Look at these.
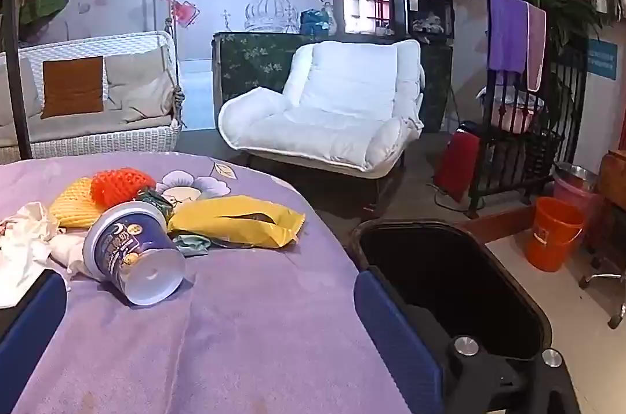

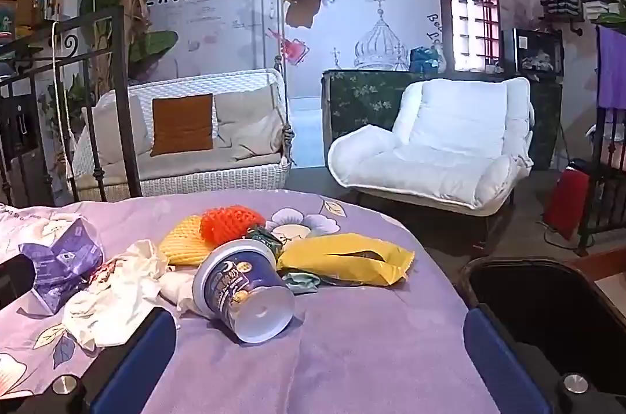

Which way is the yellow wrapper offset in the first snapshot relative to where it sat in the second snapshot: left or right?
left
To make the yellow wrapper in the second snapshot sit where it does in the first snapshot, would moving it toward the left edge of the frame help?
yes
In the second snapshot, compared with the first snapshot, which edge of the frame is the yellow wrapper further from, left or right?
left
